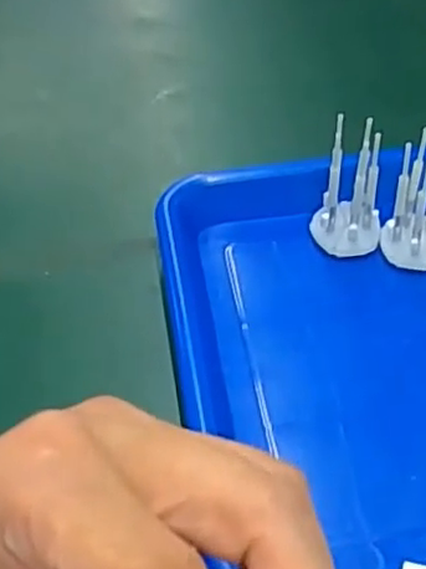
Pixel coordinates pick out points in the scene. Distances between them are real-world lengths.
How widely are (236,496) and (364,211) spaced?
0.912 ft

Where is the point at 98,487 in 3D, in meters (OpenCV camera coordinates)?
(-0.022, 0.040, 0.156)

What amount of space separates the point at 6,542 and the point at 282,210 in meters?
0.311

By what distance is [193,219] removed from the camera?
432 millimetres

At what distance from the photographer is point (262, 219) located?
1.452ft

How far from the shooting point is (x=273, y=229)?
444 millimetres

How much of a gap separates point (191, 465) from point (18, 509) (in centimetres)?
3.5

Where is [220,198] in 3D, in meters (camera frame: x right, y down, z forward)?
(0.006, -0.049, 0.437)

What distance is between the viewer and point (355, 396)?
1.211 ft

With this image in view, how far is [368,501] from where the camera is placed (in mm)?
323

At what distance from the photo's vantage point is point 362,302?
0.405 metres

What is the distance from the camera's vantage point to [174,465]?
168 millimetres

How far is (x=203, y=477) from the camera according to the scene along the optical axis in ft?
0.537

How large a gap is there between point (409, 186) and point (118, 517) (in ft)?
0.930

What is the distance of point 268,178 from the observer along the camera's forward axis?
43.4cm

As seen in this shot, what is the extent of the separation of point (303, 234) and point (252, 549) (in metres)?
0.302

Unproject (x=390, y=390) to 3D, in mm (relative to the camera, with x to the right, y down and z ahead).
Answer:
(88, 52, 369)
